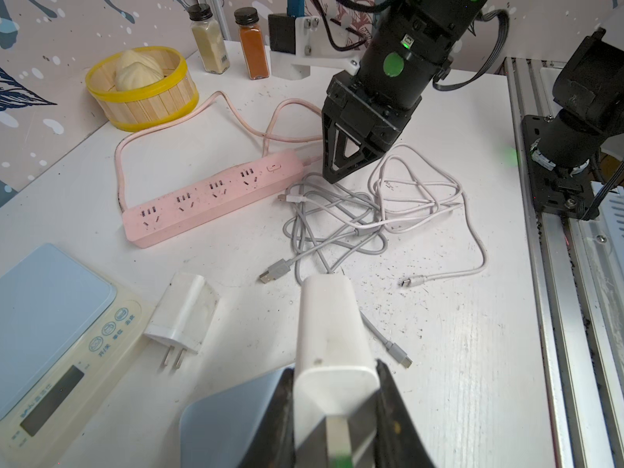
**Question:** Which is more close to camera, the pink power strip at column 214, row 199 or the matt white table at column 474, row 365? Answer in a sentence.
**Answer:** Between the pink power strip at column 214, row 199 and the matt white table at column 474, row 365, the one closer to the camera is the matt white table.

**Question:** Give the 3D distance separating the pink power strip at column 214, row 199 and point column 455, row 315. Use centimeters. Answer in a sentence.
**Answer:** A string stretched from the pink power strip at column 214, row 199 to point column 455, row 315 would measure 30.9 cm.

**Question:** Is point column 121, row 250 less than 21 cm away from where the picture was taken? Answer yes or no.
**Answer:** No

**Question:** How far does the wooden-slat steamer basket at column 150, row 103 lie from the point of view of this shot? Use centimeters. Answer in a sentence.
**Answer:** Seen from the camera, the wooden-slat steamer basket at column 150, row 103 lies at a depth of 45.4 cm.

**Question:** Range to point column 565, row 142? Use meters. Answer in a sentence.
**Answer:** The range from the camera to point column 565, row 142 is 0.321 m.

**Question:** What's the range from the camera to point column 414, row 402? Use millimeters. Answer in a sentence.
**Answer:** The range from the camera to point column 414, row 402 is 232 mm.

